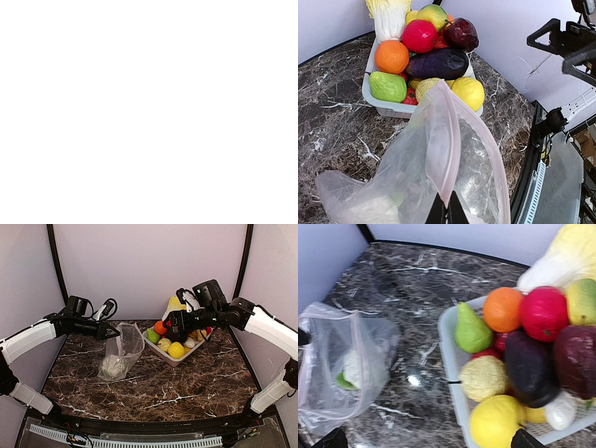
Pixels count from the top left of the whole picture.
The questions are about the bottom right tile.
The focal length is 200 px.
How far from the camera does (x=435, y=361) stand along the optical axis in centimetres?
44.0

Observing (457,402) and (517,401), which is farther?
(457,402)

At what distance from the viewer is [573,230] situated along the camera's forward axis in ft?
0.879

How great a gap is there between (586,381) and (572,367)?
0.071 feet

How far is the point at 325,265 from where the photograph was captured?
2.070 feet

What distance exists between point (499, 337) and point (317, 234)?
0.689 m

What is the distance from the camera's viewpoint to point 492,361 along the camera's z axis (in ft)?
0.938

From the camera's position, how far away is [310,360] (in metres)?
0.223

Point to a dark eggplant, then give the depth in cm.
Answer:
[532,369], 22.7 cm

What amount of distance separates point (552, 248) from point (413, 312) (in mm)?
358

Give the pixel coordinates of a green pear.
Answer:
(471, 329)

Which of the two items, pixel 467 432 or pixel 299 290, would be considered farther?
pixel 299 290

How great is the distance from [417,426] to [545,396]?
266mm

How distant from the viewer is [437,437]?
0.362 m

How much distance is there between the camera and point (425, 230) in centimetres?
61.0

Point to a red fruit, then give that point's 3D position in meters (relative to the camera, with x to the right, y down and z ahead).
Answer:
(543, 313), at (0.124, -0.029, 0.239)

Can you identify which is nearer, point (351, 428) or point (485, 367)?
point (485, 367)

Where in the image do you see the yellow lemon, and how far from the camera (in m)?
(495,422), 0.226 m

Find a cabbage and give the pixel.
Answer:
(576, 254)

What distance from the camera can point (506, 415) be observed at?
0.227 meters

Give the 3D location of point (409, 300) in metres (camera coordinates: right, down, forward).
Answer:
(-0.100, -0.098, 0.538)

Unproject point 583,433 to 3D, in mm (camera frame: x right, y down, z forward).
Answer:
(274, 188, 306)
